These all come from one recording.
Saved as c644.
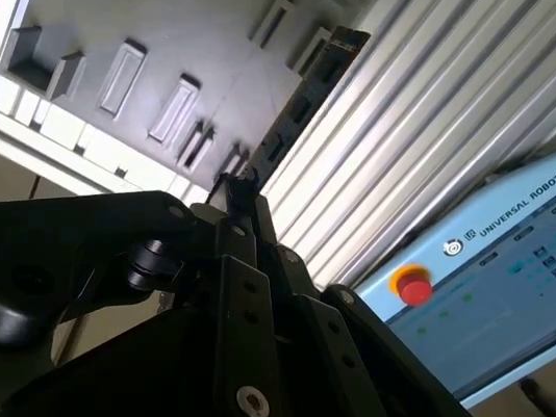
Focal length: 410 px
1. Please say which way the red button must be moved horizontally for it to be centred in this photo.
Left.
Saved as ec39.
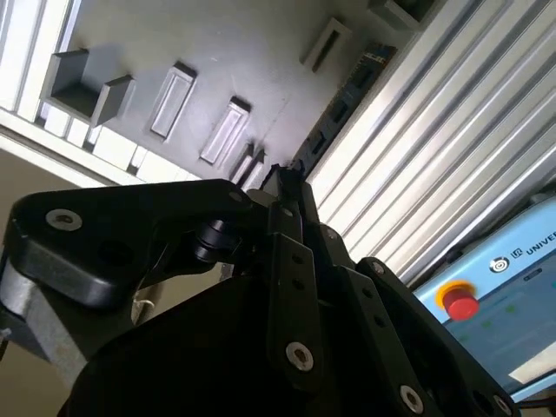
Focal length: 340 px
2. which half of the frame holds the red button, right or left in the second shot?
Right.
